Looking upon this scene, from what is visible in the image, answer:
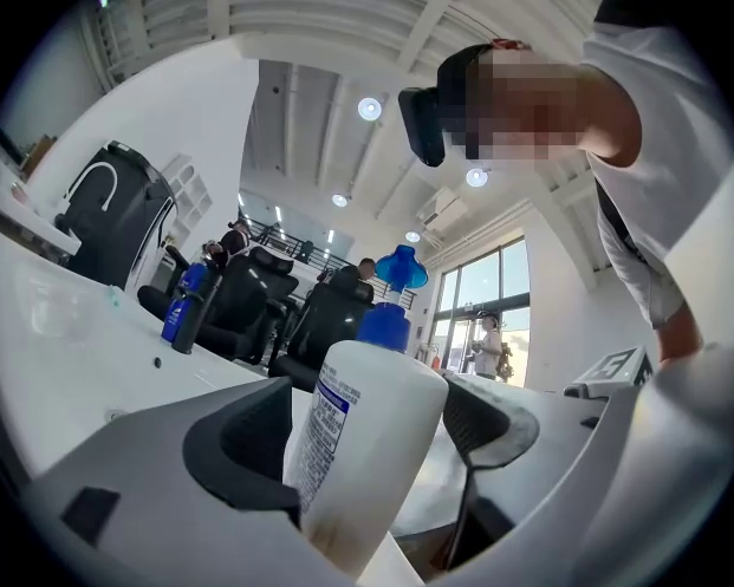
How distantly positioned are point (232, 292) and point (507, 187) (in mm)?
6221

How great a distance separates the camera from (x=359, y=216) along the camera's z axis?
7148mm

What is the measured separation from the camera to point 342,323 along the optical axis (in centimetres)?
123.3

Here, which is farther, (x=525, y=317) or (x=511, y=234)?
(x=511, y=234)

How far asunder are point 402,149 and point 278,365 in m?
6.169

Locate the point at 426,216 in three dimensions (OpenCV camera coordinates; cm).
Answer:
(189.6, -247.4, 526.9)

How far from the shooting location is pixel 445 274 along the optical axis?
6.970 meters

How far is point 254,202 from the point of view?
6.207 m

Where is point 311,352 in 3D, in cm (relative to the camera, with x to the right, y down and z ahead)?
(-36.1, 38.5, 109.5)

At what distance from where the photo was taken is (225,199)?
2599 mm

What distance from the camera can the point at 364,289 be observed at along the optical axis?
4.551 feet

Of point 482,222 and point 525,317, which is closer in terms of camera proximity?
point 525,317

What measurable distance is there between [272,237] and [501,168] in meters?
7.769

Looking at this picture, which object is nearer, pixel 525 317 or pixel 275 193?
pixel 525 317

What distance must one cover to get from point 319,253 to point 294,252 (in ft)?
3.279

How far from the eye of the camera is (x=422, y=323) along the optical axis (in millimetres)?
6551

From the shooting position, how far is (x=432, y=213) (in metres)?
4.949

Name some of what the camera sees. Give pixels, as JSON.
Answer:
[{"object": "white pump bottle", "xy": [364, 447]}]
